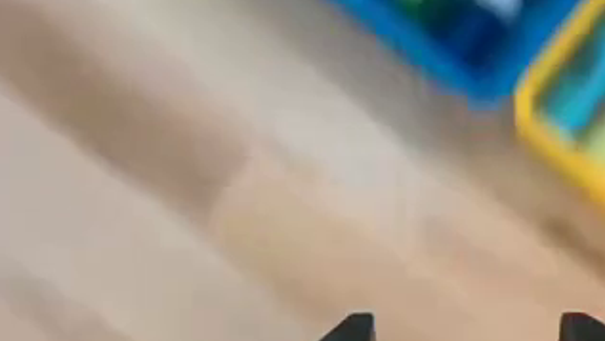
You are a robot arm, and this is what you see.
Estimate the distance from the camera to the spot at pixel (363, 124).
About 8.8 inches.
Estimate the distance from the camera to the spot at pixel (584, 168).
About 6.3 inches.
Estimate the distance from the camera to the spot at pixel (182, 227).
About 8.7 inches.
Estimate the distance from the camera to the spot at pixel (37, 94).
About 9.1 inches.
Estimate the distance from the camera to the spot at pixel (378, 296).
About 8.5 inches.
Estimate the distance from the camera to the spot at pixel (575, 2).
About 6.5 inches.
